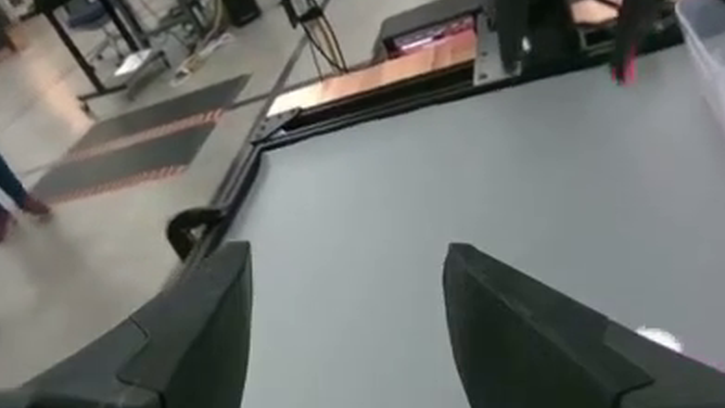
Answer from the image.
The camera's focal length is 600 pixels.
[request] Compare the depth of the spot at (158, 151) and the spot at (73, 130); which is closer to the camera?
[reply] spot at (158, 151)
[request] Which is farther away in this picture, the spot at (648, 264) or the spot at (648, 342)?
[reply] spot at (648, 264)
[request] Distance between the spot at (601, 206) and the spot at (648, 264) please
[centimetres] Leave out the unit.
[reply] 7
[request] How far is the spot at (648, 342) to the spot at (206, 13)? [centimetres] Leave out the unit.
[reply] 474
